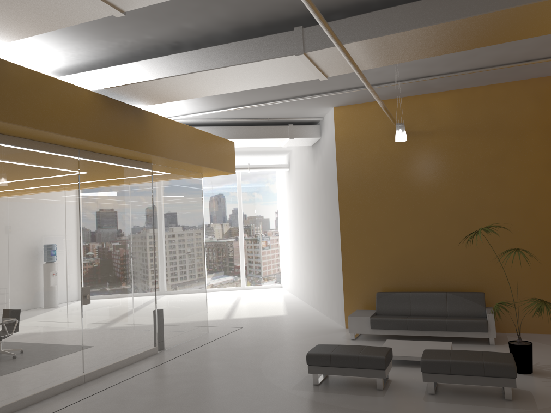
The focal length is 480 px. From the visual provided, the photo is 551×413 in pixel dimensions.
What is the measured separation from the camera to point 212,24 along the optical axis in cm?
582

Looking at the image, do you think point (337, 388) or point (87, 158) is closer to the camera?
point (337, 388)

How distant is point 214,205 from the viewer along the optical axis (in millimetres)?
17517

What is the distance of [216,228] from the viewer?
1748cm

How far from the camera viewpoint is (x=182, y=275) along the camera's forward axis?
30.0 ft

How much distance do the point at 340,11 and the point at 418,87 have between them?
12.3 feet

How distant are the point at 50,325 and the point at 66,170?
6.81 ft

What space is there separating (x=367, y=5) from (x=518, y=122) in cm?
463

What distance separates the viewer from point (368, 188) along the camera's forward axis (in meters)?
9.63

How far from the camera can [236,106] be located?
9549mm

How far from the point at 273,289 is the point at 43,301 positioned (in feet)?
38.2

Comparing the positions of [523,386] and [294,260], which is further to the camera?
[294,260]

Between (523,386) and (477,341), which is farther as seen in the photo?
(477,341)

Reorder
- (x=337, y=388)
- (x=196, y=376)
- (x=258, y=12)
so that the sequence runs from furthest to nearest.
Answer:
(x=196, y=376) > (x=337, y=388) > (x=258, y=12)

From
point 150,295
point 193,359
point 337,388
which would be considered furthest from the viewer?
point 150,295

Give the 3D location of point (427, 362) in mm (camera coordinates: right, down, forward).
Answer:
(1756, 1803, 5606)

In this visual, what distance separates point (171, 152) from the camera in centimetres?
819

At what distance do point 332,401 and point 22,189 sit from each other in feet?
14.9

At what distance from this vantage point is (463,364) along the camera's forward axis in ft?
17.9

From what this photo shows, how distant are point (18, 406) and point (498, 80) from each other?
8903mm

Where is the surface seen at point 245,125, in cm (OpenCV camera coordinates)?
(-70, -188, 1123)

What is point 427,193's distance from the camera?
9.21m

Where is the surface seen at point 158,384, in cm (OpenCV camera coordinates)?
(-157, 239, 650)
